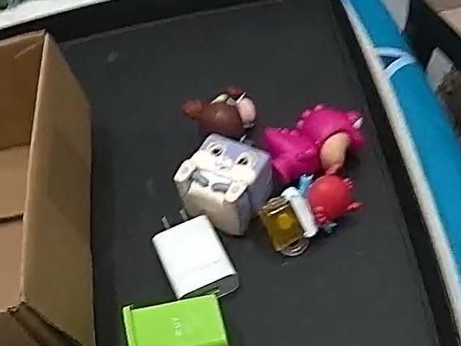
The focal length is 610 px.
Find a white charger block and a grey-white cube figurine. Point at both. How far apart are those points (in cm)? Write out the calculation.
White charger block: at (196, 256), depth ~ 35.7 cm
Grey-white cube figurine: at (224, 182), depth ~ 35.9 cm
Difference across the image ~ 4.7 cm
Depth difference = 35.9 - 35.7 = 0.2 cm
Distance = sqrt(difference across the image**2 + depth difference**2) = sqrt(4.7**2 + 0.2**2) = 4.7 cm
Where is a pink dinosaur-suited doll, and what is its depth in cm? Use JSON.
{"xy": [317, 145], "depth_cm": 38.3}
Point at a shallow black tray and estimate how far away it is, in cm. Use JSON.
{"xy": [329, 316], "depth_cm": 35.2}
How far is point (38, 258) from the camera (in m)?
0.28
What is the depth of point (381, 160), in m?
0.41
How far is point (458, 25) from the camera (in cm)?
52.0
